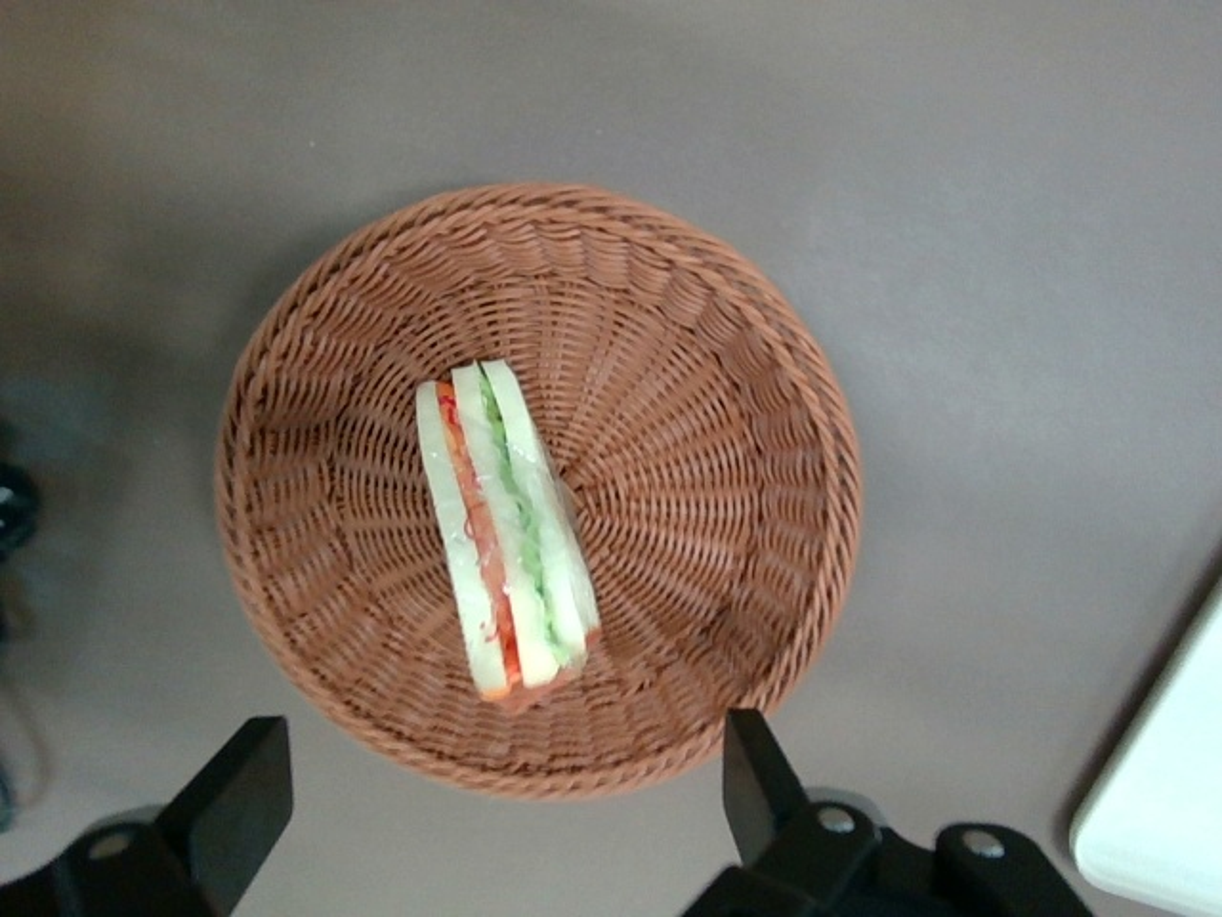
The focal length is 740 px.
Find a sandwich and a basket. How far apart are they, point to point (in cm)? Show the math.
Sandwich: at (508, 532), depth ≈ 29.9 cm
Basket: at (724, 478), depth ≈ 37.0 cm
Offset in the image plane ≈ 9.9 cm
Depth offset = 37.0 − 29.9 = 7.1 cm
Straight-line distance = √(offset in the image plane² + depth offset²) = √(9.9² + 7.1²) = 12.2 cm
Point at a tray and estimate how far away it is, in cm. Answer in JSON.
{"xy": [1165, 822], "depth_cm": 43.6}
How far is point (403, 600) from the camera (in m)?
0.39
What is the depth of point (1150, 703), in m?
0.41
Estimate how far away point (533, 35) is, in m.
0.33
